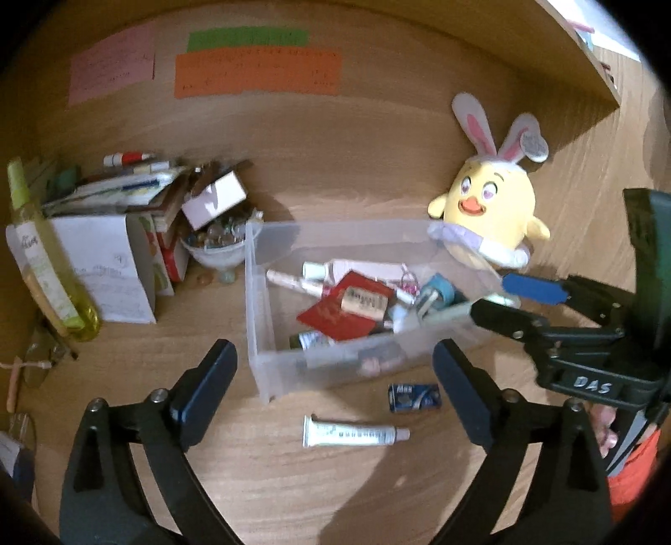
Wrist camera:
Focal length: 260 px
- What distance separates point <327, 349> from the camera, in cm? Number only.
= 16.1
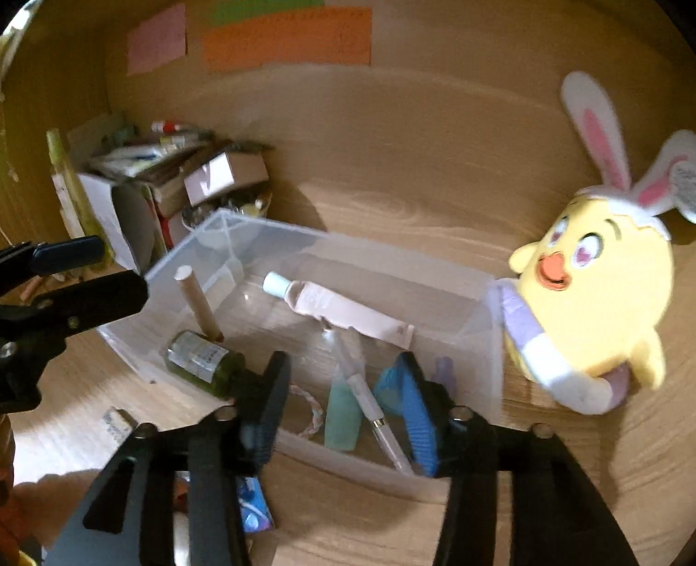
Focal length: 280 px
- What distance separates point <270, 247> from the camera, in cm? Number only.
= 25.9
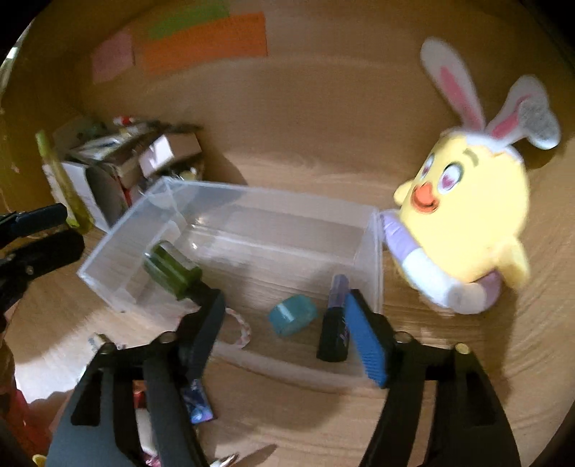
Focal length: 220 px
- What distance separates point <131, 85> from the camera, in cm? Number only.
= 25.1
